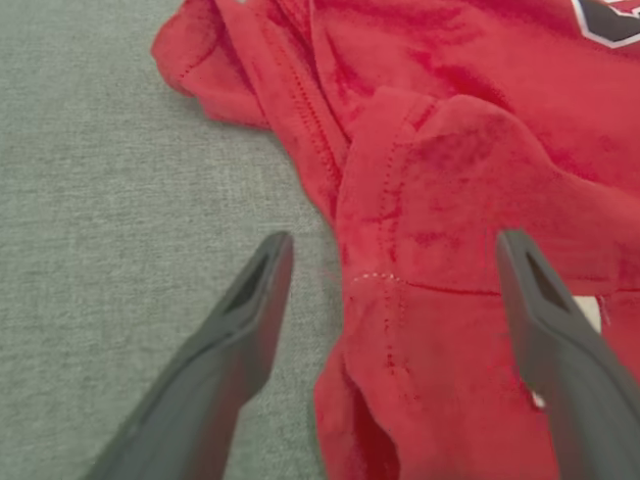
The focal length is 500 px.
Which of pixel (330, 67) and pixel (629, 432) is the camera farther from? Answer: pixel (330, 67)
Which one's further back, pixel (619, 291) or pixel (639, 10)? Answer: pixel (639, 10)
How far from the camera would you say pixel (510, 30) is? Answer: 20.3 centimeters
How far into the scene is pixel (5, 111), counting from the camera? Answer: 18.8 centimeters
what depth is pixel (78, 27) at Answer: 23.2 centimeters
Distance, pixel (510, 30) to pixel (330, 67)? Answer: 8.3 centimeters
